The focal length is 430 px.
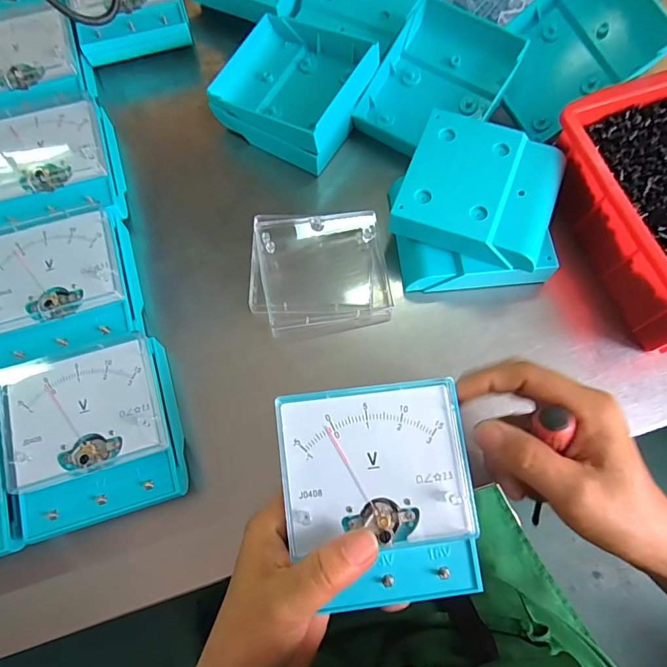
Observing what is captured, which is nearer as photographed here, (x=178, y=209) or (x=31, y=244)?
(x=31, y=244)

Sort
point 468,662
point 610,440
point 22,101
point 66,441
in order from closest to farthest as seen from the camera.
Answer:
1. point 610,440
2. point 66,441
3. point 468,662
4. point 22,101

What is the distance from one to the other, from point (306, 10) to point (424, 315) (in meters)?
0.311

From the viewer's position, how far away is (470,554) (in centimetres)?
22.3

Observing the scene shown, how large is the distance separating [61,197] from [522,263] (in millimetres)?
359

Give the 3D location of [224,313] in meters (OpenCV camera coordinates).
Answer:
(-0.088, -0.014, 0.352)

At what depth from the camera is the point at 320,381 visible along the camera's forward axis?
0.345 meters

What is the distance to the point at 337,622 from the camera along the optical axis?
331mm

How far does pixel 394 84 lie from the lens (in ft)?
1.346

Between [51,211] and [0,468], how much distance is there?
19.5 cm

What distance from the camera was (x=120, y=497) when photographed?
0.881ft

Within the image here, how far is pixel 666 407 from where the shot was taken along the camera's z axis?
322 mm

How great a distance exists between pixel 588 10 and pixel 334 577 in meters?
0.464

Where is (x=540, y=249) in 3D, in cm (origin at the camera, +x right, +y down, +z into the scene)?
(15.3, -6.1, 33.1)

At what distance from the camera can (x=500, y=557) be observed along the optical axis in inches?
17.67

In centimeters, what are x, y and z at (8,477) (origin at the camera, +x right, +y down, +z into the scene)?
(-20.7, 9.2, 26.5)

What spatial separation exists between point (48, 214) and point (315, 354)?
23.3 cm

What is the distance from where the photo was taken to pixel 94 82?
0.427 m

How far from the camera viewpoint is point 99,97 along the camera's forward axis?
0.425 metres

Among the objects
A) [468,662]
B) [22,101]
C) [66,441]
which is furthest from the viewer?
[22,101]

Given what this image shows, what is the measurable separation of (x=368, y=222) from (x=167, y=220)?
17.4cm

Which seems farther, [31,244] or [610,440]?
[31,244]

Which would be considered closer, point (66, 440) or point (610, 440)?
point (610, 440)
